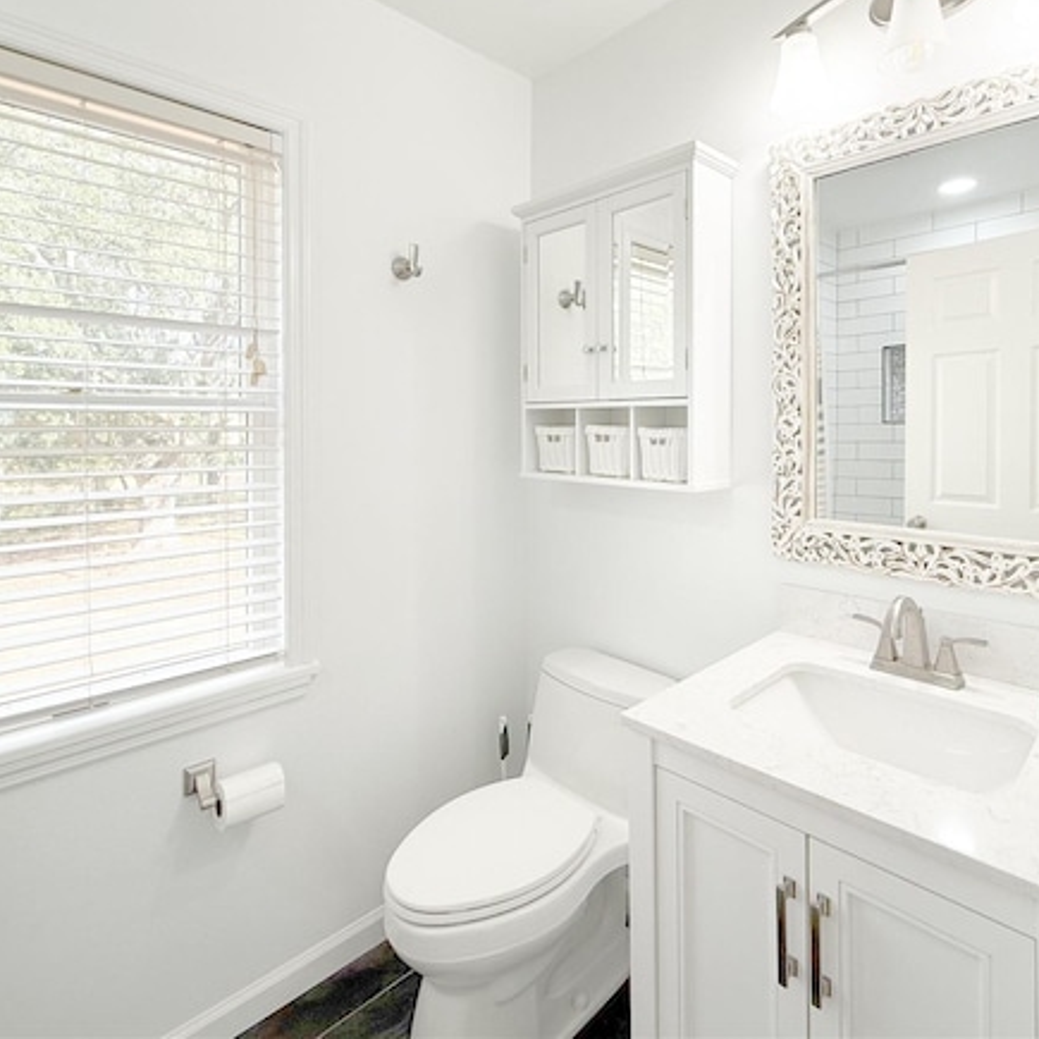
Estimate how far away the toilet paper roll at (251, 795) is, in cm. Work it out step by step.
Edge pixels: (218, 806), (286, 783)
Physical span ≈ 15.8 cm
Span in pixels = sqrt((286 - 218)^2 + (806 - 783)^2) = 72 px
Focal length ≈ 650 px
Depth = focal length * physical span / span in pixels = 650 * 15.8 / 72 = 142.6 cm
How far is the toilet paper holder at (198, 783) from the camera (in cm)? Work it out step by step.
Edge pixels: (203, 761), (205, 811)
Physical span ≈ 10.9 cm
Span in pixels = sqrt((205 - 203)^2 + (811 - 761)^2) = 50 px
Depth = focal length * physical span / span in pixels = 650 * 10.9 / 50 = 141.7 cm
